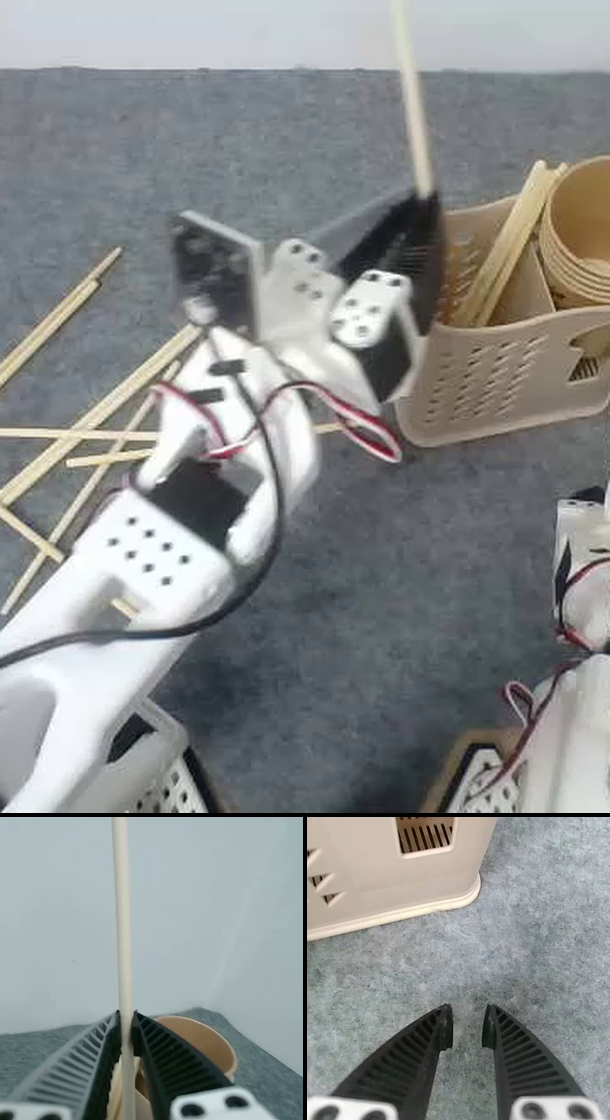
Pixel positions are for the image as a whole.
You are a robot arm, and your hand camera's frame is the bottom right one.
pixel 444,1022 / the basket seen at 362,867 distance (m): 0.07
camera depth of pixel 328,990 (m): 0.16
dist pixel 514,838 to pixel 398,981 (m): 0.12
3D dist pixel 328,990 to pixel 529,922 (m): 0.12
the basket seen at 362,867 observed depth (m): 0.12
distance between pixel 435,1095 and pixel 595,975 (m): 0.12
